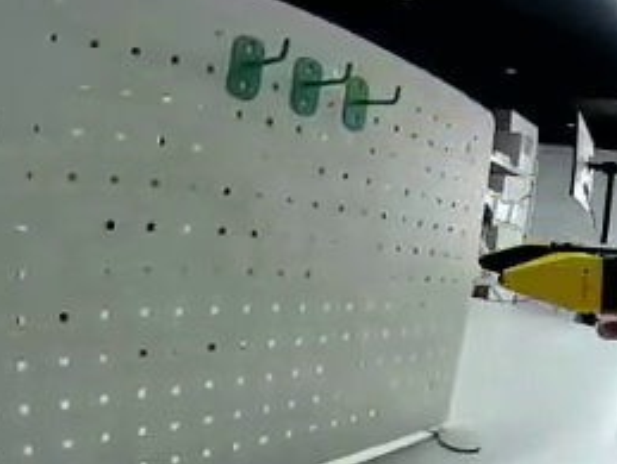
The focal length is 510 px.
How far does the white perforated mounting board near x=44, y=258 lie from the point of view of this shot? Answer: 25.0 centimetres
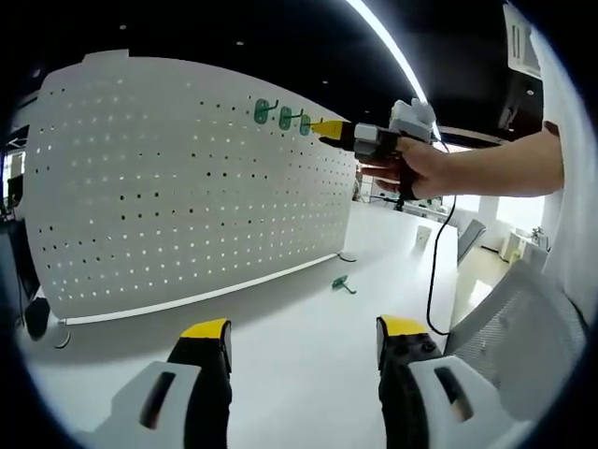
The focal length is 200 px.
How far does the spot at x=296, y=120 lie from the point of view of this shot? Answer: 33.5 centimetres
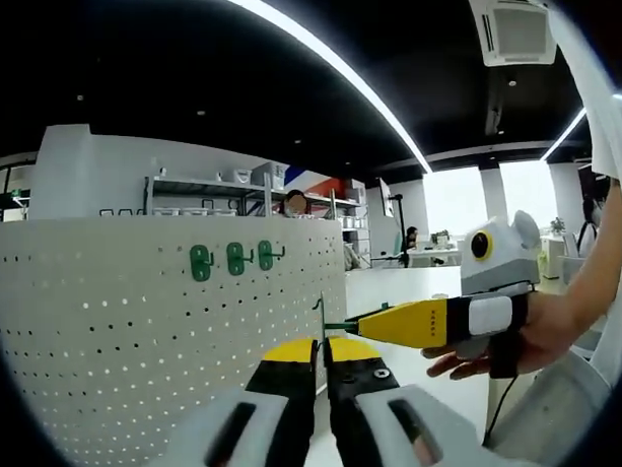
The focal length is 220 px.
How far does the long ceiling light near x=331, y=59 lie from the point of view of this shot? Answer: 141.6 centimetres
